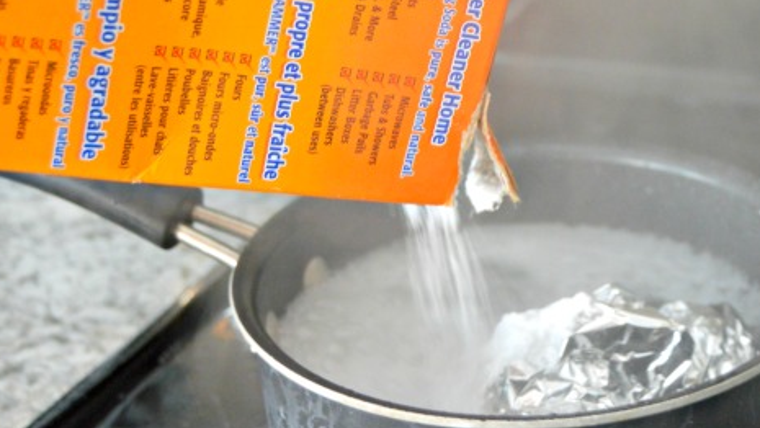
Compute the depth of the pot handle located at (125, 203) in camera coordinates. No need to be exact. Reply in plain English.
The pot handle located at (125, 203) appears at a camera distance of 57 cm.
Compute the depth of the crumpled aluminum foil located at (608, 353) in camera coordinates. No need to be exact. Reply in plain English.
The crumpled aluminum foil located at (608, 353) appears at a camera distance of 52 cm.
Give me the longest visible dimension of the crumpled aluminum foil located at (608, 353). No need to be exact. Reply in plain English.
The estimate for the length of the crumpled aluminum foil located at (608, 353) is 8 cm.
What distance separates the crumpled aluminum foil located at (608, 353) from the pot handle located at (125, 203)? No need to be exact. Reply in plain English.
The crumpled aluminum foil located at (608, 353) and the pot handle located at (125, 203) sit about 18 cm from each other.
